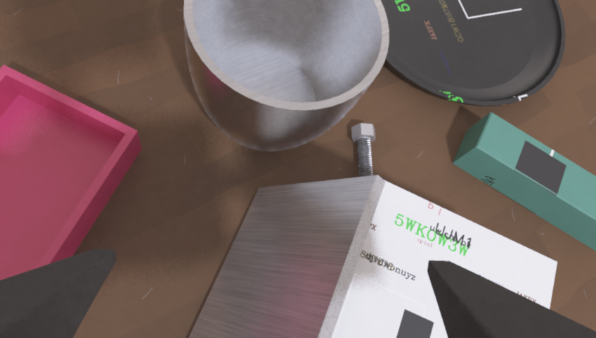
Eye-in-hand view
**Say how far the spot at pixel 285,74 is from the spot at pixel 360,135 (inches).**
2.3 in

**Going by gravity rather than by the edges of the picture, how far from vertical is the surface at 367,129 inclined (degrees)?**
90 degrees

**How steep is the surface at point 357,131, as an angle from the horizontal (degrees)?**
59 degrees

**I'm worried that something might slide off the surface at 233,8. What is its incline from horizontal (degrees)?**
82 degrees

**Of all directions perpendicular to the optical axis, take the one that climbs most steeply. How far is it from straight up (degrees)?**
66 degrees

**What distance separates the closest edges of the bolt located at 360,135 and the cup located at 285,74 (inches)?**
0.7 in

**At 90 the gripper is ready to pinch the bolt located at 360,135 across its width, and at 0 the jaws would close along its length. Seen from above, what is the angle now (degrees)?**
87 degrees

